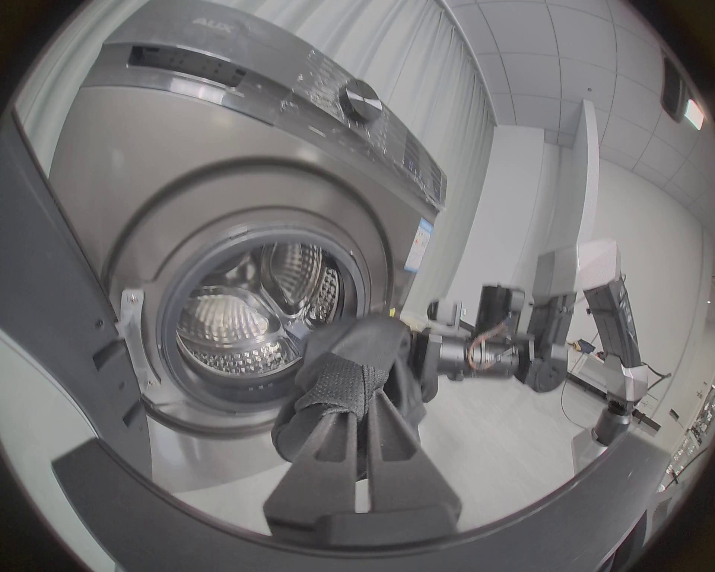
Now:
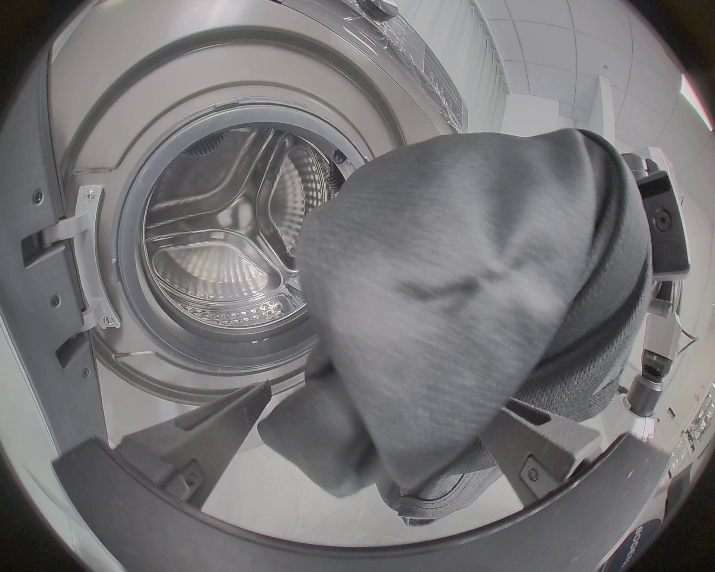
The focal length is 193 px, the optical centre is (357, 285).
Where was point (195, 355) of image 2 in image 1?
[217, 403]
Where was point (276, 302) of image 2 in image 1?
[275, 345]
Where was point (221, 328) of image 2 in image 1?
[233, 377]
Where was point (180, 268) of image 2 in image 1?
[191, 316]
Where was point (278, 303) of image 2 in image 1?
[278, 345]
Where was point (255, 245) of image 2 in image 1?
[257, 297]
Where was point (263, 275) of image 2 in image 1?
[264, 320]
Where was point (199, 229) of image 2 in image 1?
[209, 286]
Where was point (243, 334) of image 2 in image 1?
[251, 381]
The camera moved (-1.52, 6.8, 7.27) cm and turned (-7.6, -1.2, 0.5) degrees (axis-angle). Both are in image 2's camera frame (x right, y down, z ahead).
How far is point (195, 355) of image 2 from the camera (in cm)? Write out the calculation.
In image 1: (217, 403)
Lens distortion: too large to triangulate
Estimated depth ≈ 18.3 cm
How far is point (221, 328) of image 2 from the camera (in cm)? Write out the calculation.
In image 1: (233, 377)
Lens distortion: too large to triangulate
Estimated depth ≈ 26.6 cm
